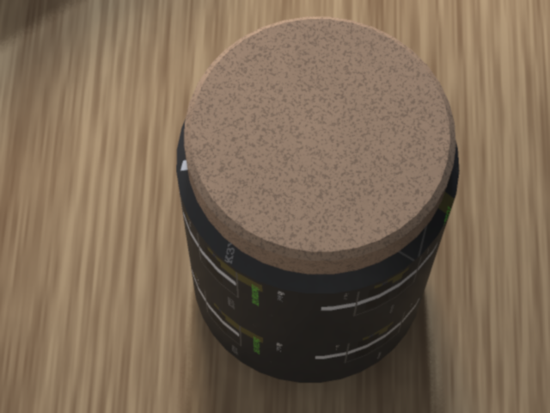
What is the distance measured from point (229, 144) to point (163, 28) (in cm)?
17.0

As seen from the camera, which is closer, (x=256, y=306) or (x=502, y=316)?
(x=256, y=306)

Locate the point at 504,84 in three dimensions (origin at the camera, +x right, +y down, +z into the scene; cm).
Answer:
(9.3, -4.9, 52.9)

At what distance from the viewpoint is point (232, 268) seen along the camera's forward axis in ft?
1.274

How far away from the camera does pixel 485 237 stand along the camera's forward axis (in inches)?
19.79

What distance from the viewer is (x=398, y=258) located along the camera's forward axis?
0.385 meters

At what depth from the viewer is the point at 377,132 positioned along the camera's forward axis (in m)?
0.383

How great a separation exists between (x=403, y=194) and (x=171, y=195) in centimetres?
15.5

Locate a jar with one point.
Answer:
[314, 194]

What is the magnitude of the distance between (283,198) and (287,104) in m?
0.030

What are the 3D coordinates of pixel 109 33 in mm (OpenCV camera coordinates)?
(-68, -71, 537)

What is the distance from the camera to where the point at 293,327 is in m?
0.415

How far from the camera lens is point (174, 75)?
53.0 cm

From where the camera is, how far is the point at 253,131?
0.383 meters

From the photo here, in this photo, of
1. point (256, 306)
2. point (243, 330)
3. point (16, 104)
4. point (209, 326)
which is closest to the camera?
point (256, 306)

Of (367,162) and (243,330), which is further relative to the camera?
(243,330)

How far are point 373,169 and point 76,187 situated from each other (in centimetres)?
17.0

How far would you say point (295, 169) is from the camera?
0.378m
